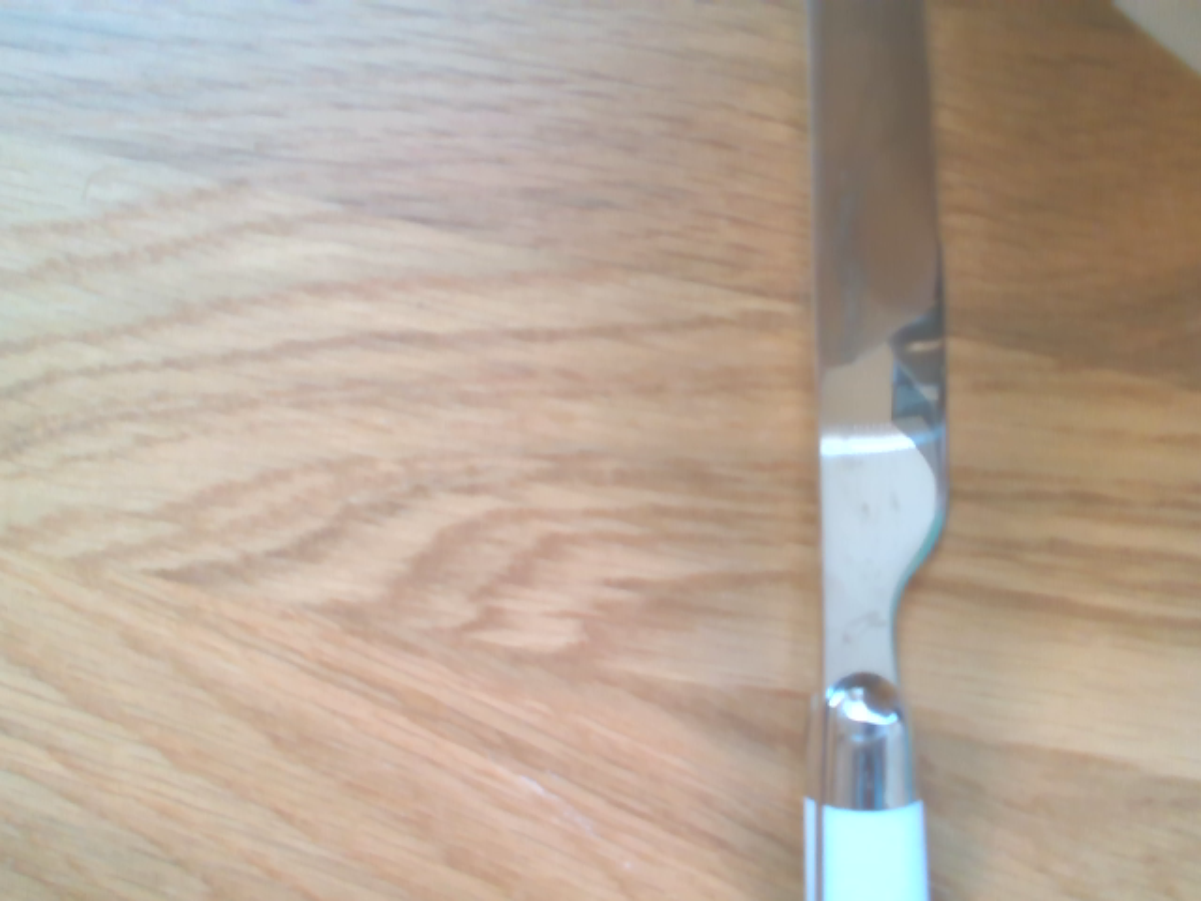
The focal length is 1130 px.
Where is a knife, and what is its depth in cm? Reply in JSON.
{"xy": [877, 261], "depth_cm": 14.2}
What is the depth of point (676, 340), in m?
0.142
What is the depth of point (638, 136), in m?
0.141
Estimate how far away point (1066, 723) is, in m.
0.144
